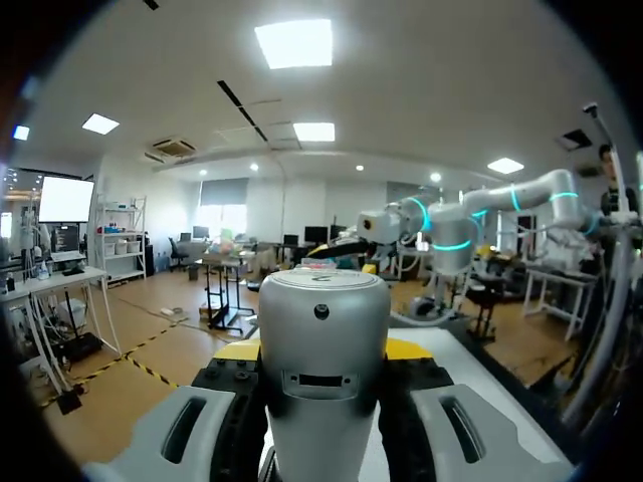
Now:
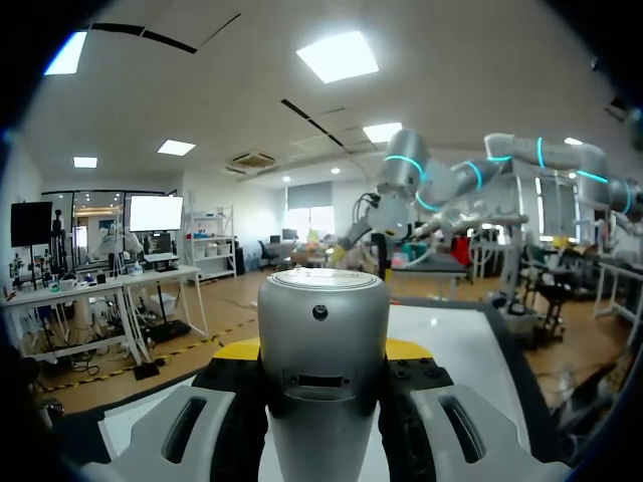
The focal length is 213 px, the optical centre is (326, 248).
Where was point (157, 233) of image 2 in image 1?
[65, 225]
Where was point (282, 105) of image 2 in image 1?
[218, 88]
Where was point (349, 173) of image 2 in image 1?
[267, 171]
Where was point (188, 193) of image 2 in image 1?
[103, 179]
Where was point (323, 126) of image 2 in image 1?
[252, 116]
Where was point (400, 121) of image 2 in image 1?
[334, 122]
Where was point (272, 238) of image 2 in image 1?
[183, 235]
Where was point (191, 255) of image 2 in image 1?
[101, 252]
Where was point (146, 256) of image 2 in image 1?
[53, 254]
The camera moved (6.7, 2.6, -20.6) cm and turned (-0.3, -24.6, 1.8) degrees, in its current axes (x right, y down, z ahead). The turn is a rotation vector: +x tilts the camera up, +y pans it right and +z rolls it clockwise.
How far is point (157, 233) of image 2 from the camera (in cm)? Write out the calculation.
In image 1: (65, 225)
Lens distortion: too large to triangulate
Estimated depth ≈ 169.9 cm
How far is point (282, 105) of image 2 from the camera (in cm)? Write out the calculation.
In image 1: (218, 88)
Lens distortion: too large to triangulate
Estimated depth ≈ 216.6 cm
